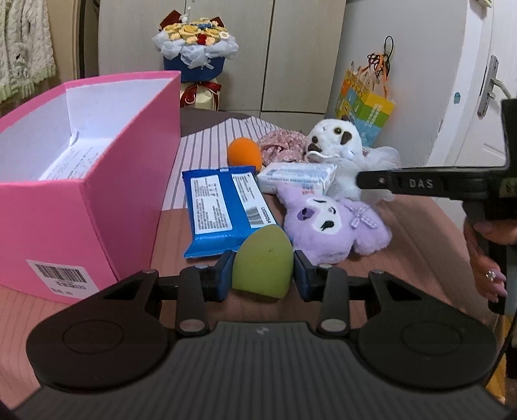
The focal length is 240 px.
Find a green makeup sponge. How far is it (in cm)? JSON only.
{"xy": [263, 260], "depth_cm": 13.2}
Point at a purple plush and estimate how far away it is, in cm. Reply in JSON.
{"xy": [332, 226], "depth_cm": 18.6}
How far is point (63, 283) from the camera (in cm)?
10.4
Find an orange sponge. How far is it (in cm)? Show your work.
Location: (243, 152)
Edge pixels: (227, 149), (261, 157)
Size in pixels = √((261 - 227)² + (157 - 149)²) = 35 px
True size ≈ 4.4 cm
Depth = focal length · true size / size in pixels = 240 · 4.4 / 35 = 30.2 cm
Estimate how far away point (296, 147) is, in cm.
32.1
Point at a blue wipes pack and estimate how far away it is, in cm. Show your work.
Location: (223, 208)
Edge pixels: (189, 214), (268, 208)
Size in pixels = √((268 - 189)² + (214 - 208)²) = 79 px
True size ≈ 6.9 cm
Depth = focal length · true size / size in pixels = 240 · 6.9 / 79 = 21.0 cm
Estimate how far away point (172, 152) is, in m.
0.28
